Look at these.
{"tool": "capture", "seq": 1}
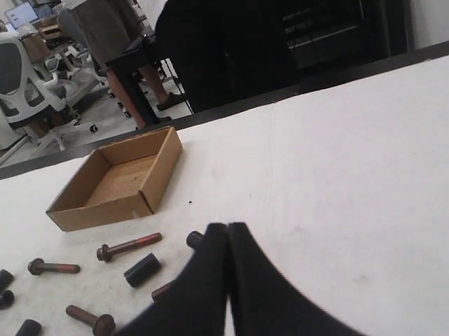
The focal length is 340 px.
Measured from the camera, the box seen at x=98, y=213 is 44.4 centimeters away.
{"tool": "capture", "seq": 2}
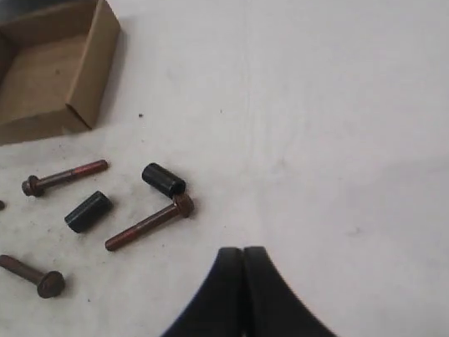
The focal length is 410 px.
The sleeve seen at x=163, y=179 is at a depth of 32.6 centimeters.
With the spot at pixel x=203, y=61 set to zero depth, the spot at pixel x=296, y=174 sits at -9.7 centimeters.
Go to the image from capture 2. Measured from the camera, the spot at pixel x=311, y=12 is 39.6 centimeters away.
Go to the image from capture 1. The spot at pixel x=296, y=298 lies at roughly 7.2 centimeters from the camera.
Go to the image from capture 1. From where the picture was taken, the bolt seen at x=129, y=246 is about 38.7 centimeters away.
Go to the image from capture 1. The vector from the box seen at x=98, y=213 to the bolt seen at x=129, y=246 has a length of 8.3 centimeters.
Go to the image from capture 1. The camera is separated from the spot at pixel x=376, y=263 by 26.9 centimeters.
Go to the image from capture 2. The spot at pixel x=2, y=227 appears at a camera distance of 37.4 centimeters.
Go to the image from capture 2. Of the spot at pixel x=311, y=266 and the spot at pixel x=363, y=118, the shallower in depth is the spot at pixel x=311, y=266.
